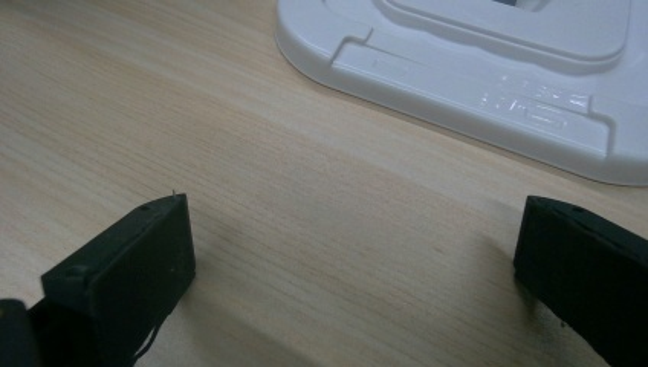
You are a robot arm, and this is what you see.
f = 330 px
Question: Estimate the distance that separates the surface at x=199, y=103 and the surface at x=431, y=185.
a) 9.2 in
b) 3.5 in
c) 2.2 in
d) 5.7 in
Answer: b

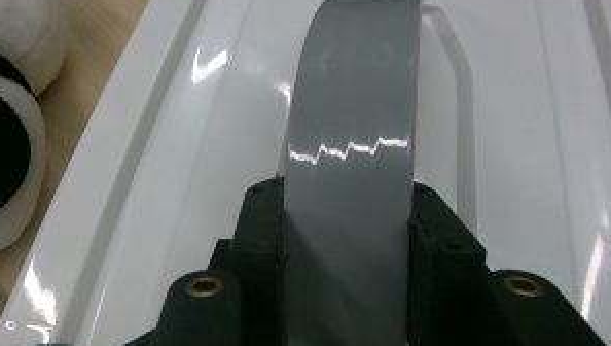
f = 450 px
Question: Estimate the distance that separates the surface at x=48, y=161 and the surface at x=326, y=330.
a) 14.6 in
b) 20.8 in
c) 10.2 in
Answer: c

